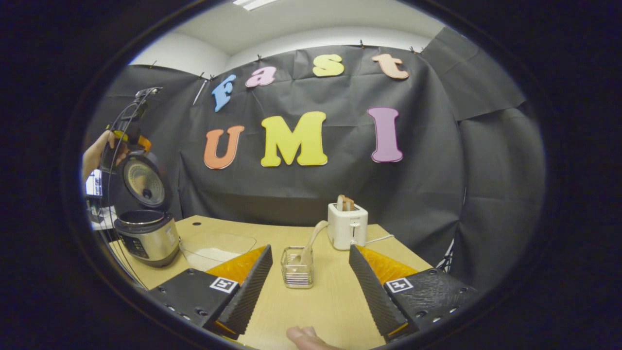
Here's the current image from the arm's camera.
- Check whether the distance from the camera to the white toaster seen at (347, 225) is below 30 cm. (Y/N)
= N
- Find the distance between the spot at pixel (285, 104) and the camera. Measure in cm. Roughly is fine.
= 74
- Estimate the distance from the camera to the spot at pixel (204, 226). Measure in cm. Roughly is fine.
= 70
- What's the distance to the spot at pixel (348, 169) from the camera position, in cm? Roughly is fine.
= 71
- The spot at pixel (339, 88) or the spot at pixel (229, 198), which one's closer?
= spot at pixel (339, 88)
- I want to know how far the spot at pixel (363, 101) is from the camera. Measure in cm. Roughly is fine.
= 65
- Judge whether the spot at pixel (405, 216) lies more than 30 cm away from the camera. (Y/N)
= Y
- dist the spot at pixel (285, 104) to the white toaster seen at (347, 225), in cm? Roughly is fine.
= 74
